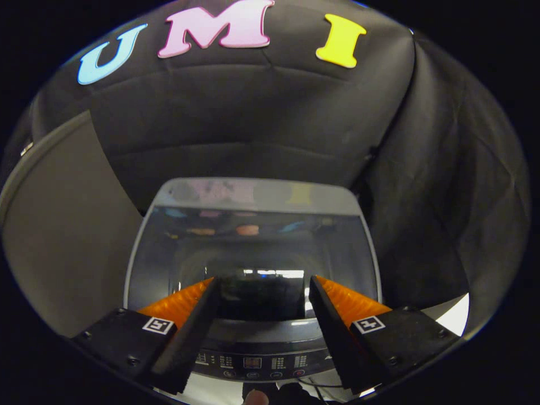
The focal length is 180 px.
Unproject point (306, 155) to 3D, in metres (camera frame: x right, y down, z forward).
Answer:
(0.118, -0.175, 0.563)

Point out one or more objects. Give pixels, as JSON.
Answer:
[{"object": "flat grey-brown panel", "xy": [66, 247]}, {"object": "dark cable", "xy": [313, 385]}]

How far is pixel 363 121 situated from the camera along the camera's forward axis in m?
0.474

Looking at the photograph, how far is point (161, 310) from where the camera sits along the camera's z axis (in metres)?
0.075

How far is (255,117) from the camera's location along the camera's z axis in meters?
0.452

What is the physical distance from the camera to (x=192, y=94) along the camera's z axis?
1.208 ft

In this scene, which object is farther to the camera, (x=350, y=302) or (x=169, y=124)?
(x=169, y=124)

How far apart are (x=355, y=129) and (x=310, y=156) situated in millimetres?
192

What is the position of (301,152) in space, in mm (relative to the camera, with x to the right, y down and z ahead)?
(100, -183, 555)

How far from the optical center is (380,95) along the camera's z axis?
39.1 centimetres

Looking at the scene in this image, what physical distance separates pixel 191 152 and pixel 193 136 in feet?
0.199

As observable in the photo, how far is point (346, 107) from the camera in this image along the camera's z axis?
436mm

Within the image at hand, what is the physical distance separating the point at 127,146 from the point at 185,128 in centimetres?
24.2

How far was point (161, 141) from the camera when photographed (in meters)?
0.460

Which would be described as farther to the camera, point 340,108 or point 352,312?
point 340,108

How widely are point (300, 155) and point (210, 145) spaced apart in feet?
0.938

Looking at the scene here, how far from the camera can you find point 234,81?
14.16 inches
